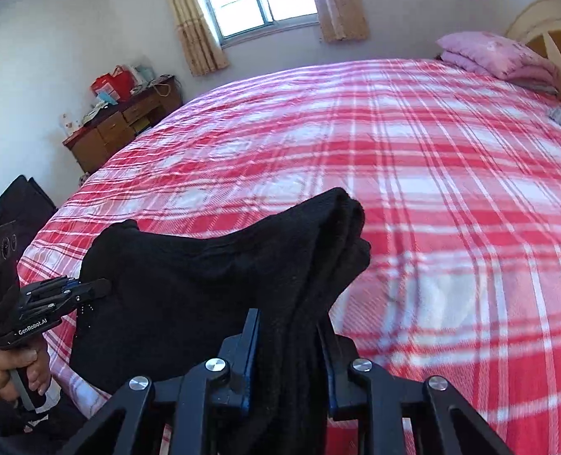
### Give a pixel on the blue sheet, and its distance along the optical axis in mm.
No blue sheet in view, so I can't say.

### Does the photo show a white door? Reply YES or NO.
NO

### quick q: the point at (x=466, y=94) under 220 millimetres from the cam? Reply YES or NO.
NO

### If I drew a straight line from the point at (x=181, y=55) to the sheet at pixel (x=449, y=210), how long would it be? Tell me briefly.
Best guess: 2816 millimetres.

